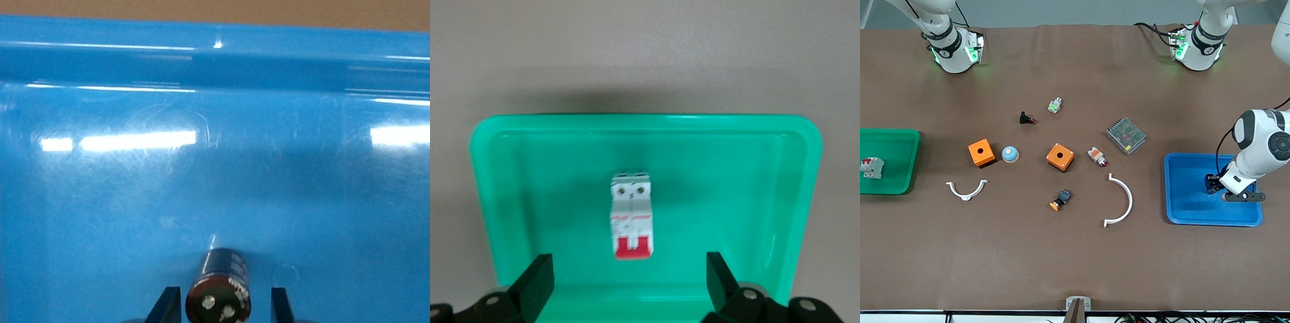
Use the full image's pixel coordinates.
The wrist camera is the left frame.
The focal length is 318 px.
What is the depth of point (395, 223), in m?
0.190
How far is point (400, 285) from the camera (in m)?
0.196
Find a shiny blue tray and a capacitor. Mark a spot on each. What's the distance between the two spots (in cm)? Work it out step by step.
Shiny blue tray: at (79, 201), depth ≈ 18.4 cm
Capacitor: at (219, 292), depth ≈ 14.2 cm
Gap in the image plane ≈ 9.4 cm
Depth gap = 18.4 − 14.2 = 4.2 cm
Total distance = √(gap in the image plane² + depth gap²) = √(9.4² + 4.2²) = 10.3 cm
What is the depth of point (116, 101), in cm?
17.7
